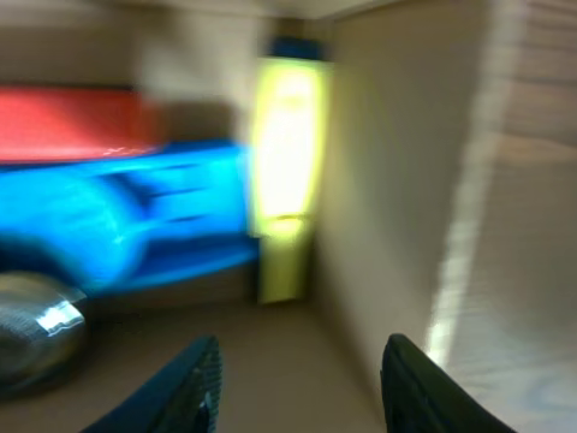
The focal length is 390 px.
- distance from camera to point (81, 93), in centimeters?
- 11.2 centimeters
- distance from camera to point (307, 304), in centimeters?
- 19.0 centimeters
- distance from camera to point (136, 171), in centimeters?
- 14.6 centimeters
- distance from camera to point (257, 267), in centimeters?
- 18.5 centimeters
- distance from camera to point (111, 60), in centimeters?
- 14.2 centimeters
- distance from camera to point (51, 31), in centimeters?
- 13.4 centimeters
